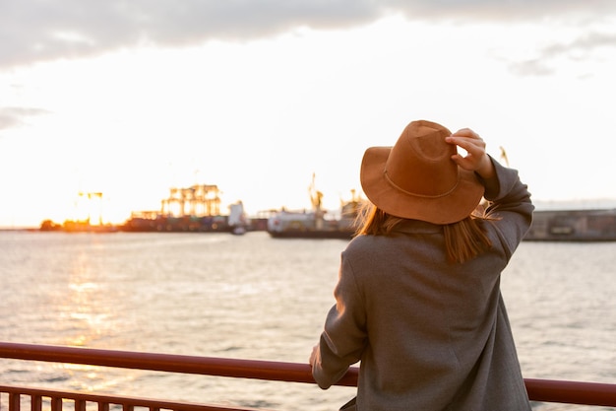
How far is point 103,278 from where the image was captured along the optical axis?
56.0 meters

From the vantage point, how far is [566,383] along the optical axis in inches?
80.2

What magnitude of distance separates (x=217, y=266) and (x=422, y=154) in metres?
65.2

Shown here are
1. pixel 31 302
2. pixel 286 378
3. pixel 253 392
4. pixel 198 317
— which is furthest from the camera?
pixel 31 302

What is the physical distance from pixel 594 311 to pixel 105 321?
20616mm

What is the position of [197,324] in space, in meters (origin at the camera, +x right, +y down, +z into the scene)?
(-4.19, 4.51, 27.59)

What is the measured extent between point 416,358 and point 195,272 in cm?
5757

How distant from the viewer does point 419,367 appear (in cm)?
172

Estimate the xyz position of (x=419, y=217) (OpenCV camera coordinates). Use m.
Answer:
(0.26, 0.03, 1.68)

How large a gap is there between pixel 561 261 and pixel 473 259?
68.4 metres

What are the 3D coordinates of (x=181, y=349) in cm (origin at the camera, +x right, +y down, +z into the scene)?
(-388, 441, 2238)

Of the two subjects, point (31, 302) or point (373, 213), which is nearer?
point (373, 213)

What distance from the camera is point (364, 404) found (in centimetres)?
178

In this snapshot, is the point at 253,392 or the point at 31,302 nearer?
the point at 253,392

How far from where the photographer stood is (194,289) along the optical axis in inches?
1713

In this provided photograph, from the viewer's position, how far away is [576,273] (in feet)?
173

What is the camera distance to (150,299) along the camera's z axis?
38531 millimetres

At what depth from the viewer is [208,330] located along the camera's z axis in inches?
1023

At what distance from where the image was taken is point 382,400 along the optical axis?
5.73 feet

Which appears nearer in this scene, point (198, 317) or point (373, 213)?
point (373, 213)

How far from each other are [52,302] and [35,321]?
9488 millimetres

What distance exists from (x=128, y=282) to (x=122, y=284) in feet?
4.01

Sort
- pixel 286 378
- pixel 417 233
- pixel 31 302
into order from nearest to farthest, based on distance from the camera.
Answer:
pixel 417 233, pixel 286 378, pixel 31 302
